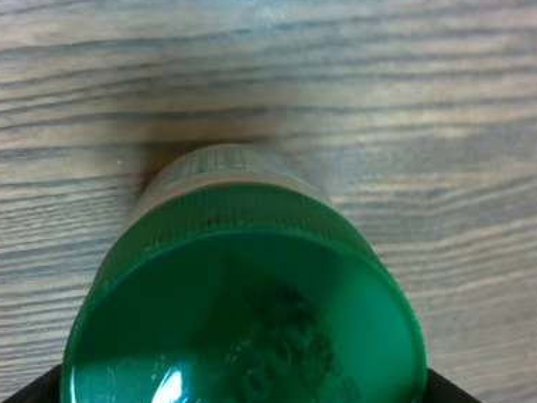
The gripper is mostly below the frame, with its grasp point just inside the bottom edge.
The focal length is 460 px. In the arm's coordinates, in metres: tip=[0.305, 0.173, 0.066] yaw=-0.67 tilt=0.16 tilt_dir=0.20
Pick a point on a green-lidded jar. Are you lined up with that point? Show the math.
Green-lidded jar: at (245, 355)
Going straight down, the gripper lands at: (248, 389)
Gap right in the image ≈ -0.002 m
Gap up in the image ≈ 0.017 m
Image right, in the arm's axes = (cos(yaw), sin(yaw)) = (cos(-0.67), sin(-0.67)) = (0.784, -0.621)
Image up, in the arm's axes = (-sin(yaw), cos(yaw)) = (0.621, 0.784)
Move = gap right · image right + gap up · image up = -0.002 · (0.784, -0.621) + 0.017 · (0.621, 0.784) = (0.009, 0.015) m
Target = tip + move = (0.305, 0.173) + (0.009, 0.015) = (0.314, 0.188) m
Length of the move = √(0.009² + 0.015²) = 0.017 m
Lined up (within 0.02 m)? 0.017 < 0.02, so yes
